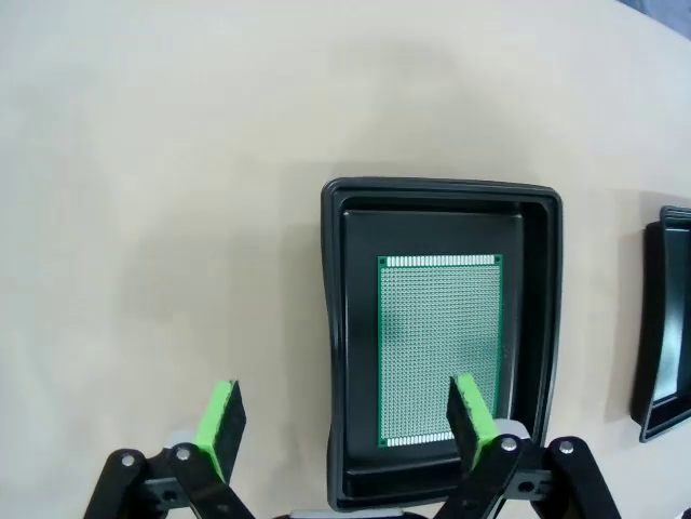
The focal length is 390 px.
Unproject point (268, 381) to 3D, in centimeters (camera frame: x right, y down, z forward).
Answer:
(-4.5, 6.8, 22.0)

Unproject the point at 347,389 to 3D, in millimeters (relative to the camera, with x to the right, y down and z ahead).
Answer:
(1, 74, 224)

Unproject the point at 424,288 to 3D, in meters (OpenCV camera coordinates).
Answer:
(0.047, 0.013, 0.226)

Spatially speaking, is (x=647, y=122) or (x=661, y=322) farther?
(x=647, y=122)

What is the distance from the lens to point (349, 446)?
0.741 feet

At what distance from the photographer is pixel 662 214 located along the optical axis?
0.219m

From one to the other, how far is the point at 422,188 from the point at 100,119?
20.0 centimetres

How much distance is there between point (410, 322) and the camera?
22.6 cm

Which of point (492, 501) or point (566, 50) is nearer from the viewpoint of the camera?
point (492, 501)

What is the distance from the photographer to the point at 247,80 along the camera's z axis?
0.210 meters

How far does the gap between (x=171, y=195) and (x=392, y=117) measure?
5.44 inches

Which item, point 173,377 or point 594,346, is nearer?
point 173,377

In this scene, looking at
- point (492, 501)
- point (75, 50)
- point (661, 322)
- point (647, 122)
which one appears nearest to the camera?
point (492, 501)

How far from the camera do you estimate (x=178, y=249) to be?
210 mm

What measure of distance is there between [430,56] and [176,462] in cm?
25.1

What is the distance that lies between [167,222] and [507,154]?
21.5 centimetres

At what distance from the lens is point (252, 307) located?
0.217 metres

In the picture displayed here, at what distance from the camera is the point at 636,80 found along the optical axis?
246mm

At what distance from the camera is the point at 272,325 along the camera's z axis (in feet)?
0.717

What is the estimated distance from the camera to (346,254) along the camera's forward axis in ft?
0.721

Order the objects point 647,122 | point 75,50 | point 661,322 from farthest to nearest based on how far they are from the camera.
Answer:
point 647,122 → point 661,322 → point 75,50

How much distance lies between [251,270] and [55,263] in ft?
0.431

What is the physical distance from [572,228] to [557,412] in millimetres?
135
